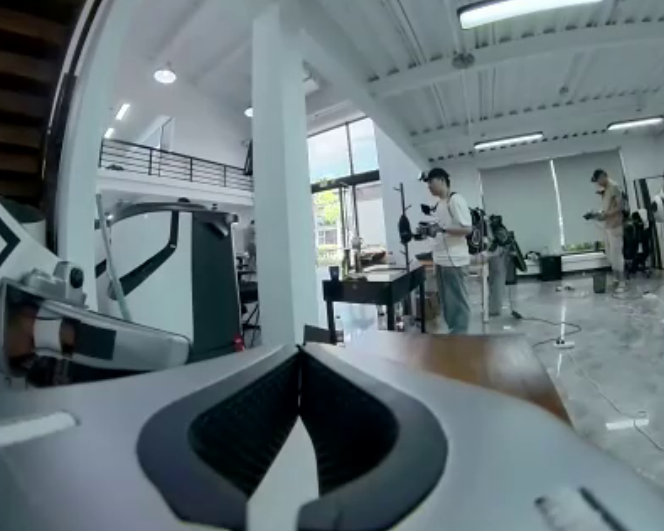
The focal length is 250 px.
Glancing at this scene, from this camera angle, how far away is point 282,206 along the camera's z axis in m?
1.159

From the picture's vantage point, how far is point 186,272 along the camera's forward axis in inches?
45.46

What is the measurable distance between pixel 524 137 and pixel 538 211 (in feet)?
5.200

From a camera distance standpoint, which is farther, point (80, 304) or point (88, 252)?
point (88, 252)

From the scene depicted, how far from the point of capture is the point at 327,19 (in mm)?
1465

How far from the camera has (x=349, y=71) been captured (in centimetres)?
197.4

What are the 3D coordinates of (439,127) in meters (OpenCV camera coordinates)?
(1.895, -2.288, 3.818)

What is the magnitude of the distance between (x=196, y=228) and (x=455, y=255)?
2092 mm

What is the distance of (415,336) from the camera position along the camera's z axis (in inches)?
36.76

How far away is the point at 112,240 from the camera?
939mm

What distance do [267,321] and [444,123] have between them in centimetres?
413.9

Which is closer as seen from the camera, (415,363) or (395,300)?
(415,363)

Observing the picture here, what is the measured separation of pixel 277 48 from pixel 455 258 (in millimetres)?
2152

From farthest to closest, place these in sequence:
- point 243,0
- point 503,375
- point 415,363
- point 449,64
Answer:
1. point 449,64
2. point 243,0
3. point 415,363
4. point 503,375

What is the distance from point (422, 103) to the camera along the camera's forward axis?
3035mm

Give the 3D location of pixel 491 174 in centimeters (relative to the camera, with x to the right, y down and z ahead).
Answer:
(330.8, -173.7, 460.7)

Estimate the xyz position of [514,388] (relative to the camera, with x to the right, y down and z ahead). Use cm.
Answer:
(42.1, 29.4, 51.6)

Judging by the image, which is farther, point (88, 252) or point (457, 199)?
point (457, 199)

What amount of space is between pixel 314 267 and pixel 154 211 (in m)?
0.853

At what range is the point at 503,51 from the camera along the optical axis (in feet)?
5.328

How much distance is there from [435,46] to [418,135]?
230.9cm

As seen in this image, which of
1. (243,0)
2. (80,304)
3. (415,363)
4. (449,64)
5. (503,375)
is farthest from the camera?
(449,64)

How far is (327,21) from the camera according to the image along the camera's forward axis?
1473 mm
